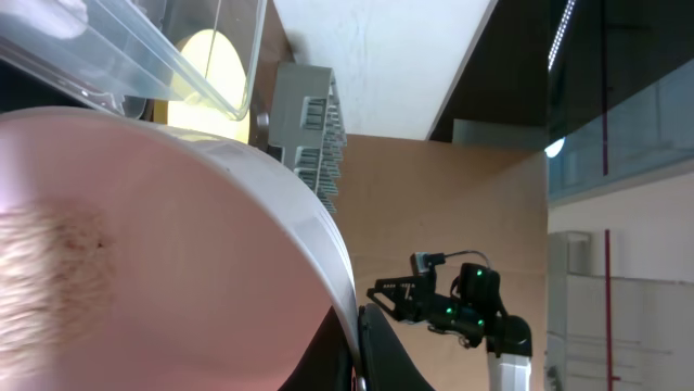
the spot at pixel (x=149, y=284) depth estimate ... 139mm
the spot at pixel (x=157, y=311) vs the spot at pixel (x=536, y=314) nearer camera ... the spot at pixel (x=157, y=311)
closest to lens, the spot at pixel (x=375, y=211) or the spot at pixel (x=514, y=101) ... the spot at pixel (x=514, y=101)
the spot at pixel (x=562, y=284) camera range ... 2482mm
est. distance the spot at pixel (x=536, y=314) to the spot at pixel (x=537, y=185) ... 398mm
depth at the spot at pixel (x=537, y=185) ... 1118mm
